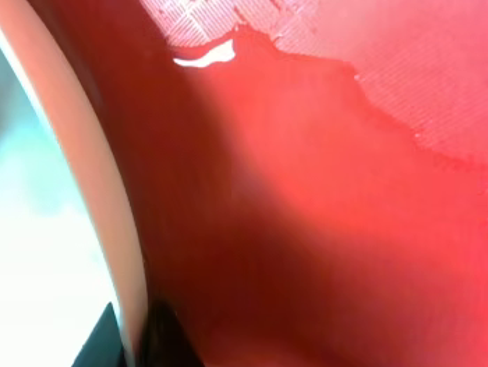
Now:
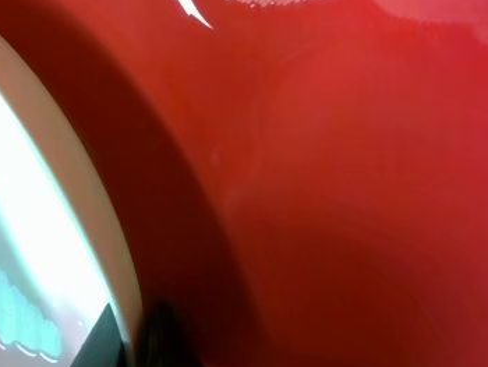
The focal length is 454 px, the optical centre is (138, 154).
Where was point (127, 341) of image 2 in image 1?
on the gripper
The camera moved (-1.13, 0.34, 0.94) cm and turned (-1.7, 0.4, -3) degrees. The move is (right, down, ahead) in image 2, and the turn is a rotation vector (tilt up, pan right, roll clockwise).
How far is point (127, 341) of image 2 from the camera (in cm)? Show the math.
Match in image 1: it moves with the camera, so can't triangulate
Estimated depth ≈ 7.5 cm
